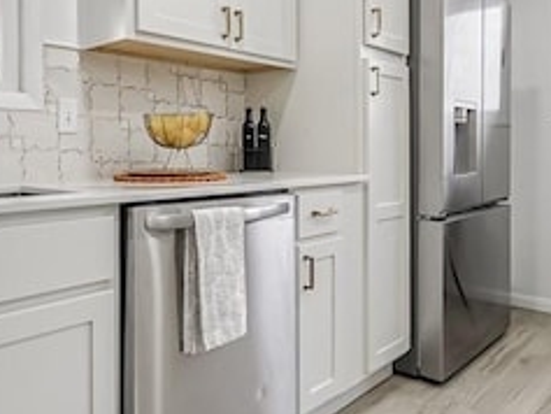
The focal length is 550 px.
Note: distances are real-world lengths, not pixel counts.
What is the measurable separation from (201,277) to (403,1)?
5.47ft

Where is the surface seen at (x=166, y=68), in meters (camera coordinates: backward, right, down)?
(-2.22, -0.45, -0.58)

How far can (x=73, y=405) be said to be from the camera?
4.35 feet

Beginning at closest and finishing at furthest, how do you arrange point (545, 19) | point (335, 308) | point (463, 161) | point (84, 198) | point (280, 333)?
1. point (84, 198)
2. point (280, 333)
3. point (335, 308)
4. point (463, 161)
5. point (545, 19)

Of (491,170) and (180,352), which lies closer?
(180,352)

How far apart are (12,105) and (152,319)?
2.87ft

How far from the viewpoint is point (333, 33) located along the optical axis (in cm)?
227

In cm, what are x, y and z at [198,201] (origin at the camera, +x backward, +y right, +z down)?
(-157, -22, -3)

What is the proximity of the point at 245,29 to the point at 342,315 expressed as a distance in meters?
1.20

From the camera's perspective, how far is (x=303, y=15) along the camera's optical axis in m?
2.37

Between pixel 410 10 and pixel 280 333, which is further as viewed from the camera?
pixel 410 10

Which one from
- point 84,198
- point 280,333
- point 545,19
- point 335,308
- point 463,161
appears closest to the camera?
point 84,198

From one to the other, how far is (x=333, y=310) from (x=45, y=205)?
127 cm

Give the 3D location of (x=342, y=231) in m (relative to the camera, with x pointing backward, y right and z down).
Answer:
(-2.20, 0.26, 0.08)

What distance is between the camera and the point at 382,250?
7.95 feet

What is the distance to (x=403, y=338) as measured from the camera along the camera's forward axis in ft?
8.56

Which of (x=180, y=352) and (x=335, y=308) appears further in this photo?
(x=335, y=308)

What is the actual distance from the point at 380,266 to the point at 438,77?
2.88 feet

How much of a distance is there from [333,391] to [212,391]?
28.6 inches

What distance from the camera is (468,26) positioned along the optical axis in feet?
8.57

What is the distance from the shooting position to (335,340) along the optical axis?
220 cm

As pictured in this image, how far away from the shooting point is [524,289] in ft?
12.3

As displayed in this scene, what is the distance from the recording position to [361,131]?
2.25 metres
